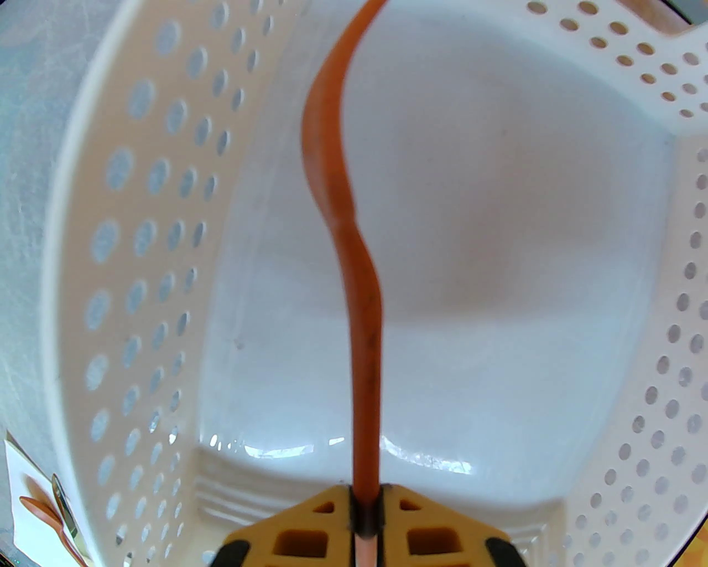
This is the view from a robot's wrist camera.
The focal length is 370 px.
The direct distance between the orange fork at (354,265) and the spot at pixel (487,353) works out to 8.3 cm.
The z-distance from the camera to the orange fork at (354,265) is 7.9 cm.
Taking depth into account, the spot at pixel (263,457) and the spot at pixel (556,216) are 15.6 cm apart.
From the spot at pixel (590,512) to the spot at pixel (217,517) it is 19.1 cm.
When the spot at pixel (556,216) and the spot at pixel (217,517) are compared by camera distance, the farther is the spot at pixel (217,517).
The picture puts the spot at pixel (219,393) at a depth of 13.9 cm.
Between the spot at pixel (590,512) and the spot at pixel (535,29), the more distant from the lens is the spot at pixel (590,512).
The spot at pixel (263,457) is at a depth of 14.6 cm.
